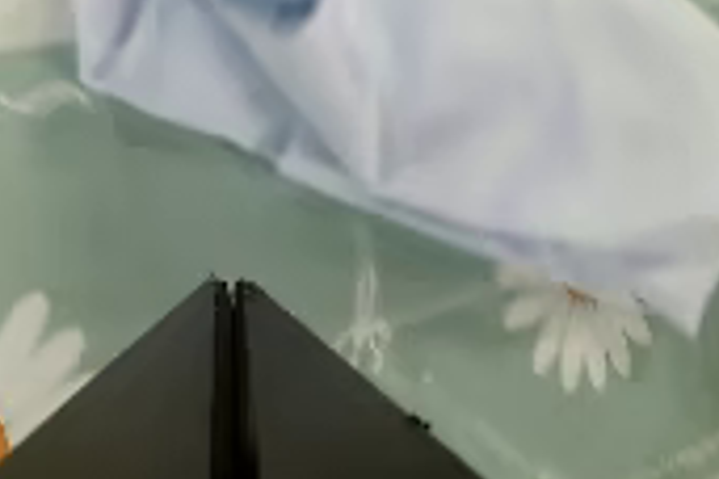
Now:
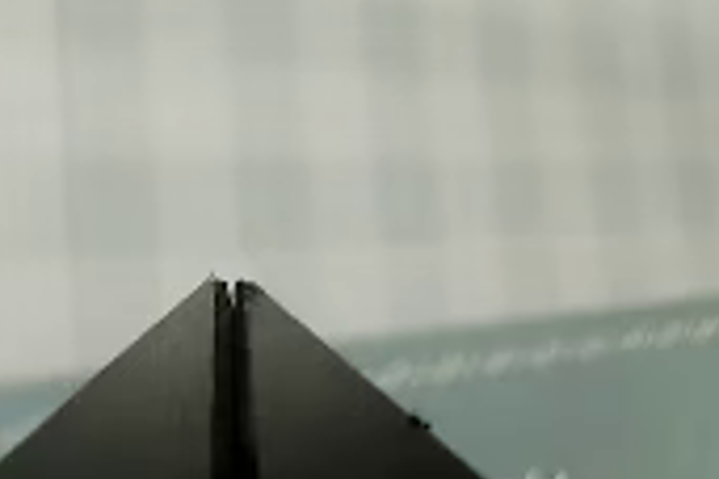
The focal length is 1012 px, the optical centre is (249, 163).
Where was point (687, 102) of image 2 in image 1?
out of view
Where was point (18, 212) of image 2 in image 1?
out of view
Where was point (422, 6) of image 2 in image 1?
out of view
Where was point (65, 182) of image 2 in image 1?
out of view
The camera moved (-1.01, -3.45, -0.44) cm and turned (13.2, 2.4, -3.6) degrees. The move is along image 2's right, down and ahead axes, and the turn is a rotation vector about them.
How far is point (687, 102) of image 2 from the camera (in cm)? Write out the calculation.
Match in image 1: out of view, so can't triangulate
Estimated depth ≈ 62.1 cm
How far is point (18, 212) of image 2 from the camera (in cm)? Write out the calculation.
Match in image 1: out of view, so can't triangulate
Estimated depth ≈ 37.7 cm
